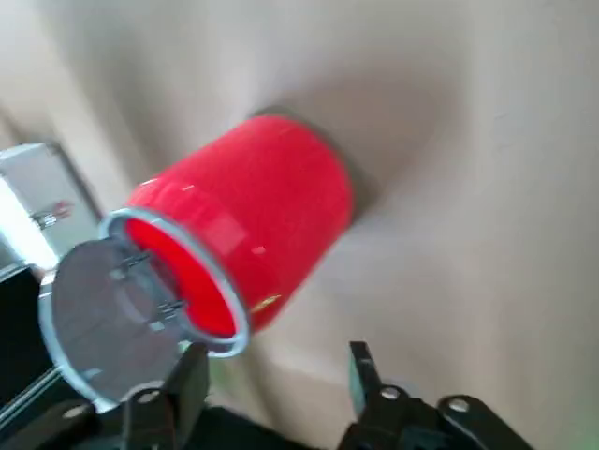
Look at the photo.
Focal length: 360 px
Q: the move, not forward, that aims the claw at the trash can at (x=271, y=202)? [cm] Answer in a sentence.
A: The horizontal and vertical correction to target the trash can at (x=271, y=202) is 1.6 centimeters left and 5.8 centimeters up.
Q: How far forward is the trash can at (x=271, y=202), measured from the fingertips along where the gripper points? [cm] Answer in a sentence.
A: Measured along the approach axis, the fingertips are short of the trash can at (x=271, y=202) by 15.5 centimeters.
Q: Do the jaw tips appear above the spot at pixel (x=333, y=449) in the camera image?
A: Yes.
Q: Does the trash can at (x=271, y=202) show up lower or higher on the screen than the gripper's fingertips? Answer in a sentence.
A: The trash can at (x=271, y=202) is higher in the image.
